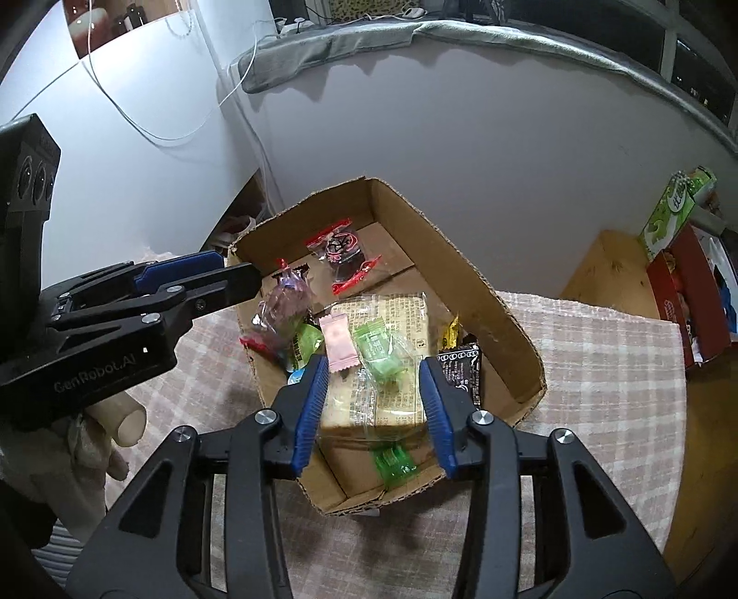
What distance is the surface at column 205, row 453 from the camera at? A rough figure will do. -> 6 centimetres
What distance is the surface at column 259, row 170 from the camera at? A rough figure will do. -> 72 centimetres
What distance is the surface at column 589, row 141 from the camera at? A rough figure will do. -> 40 centimetres
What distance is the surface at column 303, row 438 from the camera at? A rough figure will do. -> 7 centimetres
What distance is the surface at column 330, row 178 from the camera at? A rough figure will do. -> 70 centimetres
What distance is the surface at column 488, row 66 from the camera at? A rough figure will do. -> 37 centimetres
